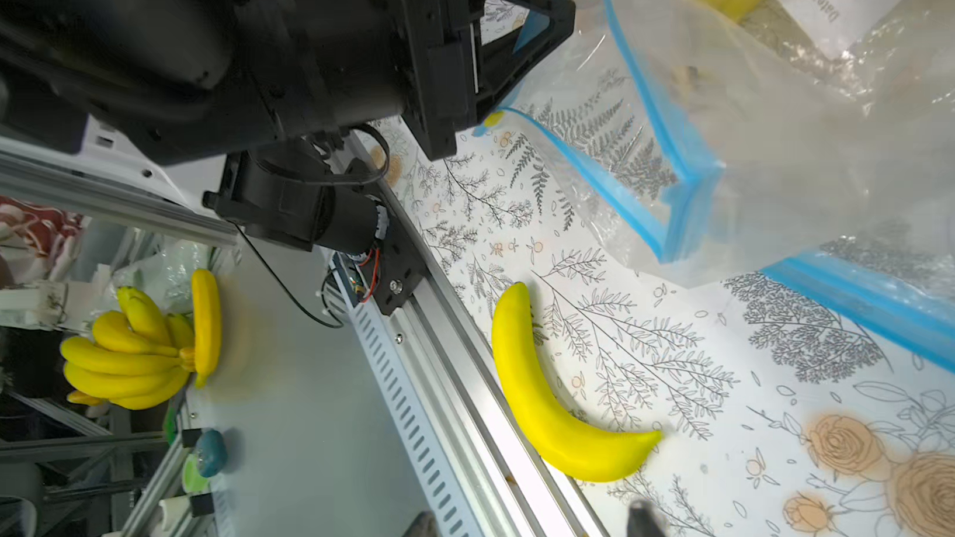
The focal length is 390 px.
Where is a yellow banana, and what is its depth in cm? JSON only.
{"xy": [207, 298], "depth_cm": 60.5}
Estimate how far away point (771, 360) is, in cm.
22.3
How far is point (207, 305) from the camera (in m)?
0.600
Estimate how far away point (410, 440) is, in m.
0.366
